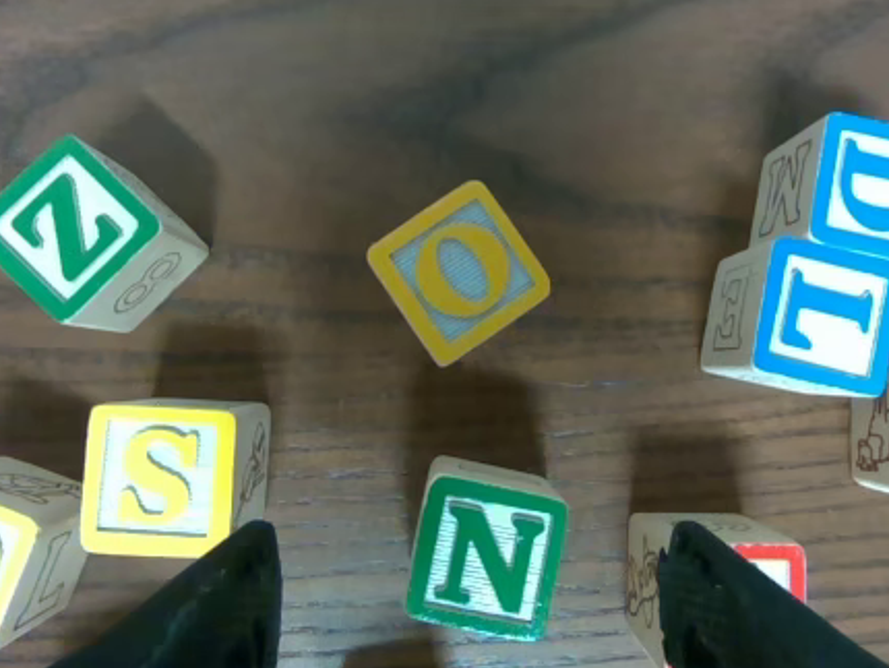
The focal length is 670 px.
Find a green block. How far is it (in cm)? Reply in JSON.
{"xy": [491, 536], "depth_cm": 13.7}
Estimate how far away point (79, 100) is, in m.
0.171
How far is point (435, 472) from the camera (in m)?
0.143
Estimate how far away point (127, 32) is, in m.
0.173
